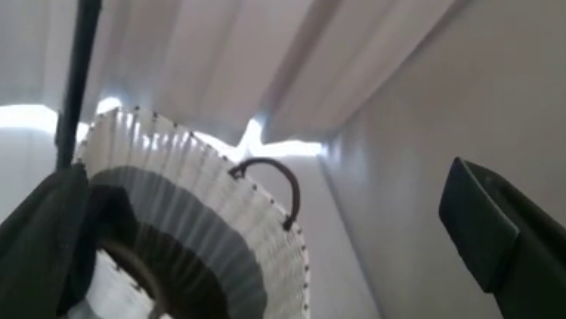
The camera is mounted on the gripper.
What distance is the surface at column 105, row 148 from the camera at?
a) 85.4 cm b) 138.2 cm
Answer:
a
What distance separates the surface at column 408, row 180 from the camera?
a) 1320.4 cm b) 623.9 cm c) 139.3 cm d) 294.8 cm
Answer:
c
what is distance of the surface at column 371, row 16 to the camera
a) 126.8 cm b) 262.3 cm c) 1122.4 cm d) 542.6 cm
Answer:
a
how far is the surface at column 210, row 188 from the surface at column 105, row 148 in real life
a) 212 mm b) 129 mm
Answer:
a
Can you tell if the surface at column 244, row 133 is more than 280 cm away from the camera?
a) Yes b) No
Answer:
b
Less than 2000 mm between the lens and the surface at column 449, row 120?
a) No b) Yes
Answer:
b
